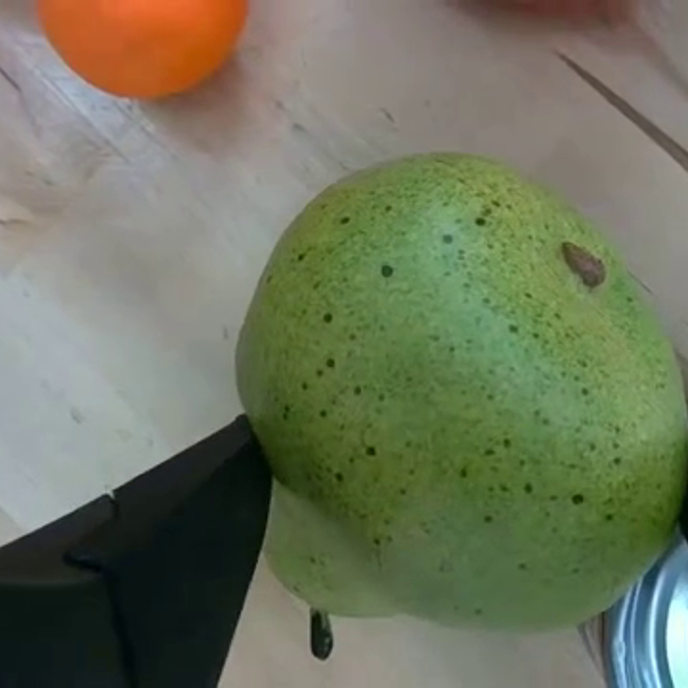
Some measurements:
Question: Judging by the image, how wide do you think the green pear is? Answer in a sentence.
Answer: It's about 0.06 meters across.

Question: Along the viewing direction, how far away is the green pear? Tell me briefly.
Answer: 0.08 meters or so.

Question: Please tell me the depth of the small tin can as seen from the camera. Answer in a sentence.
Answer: The depth is 0.11 meters.

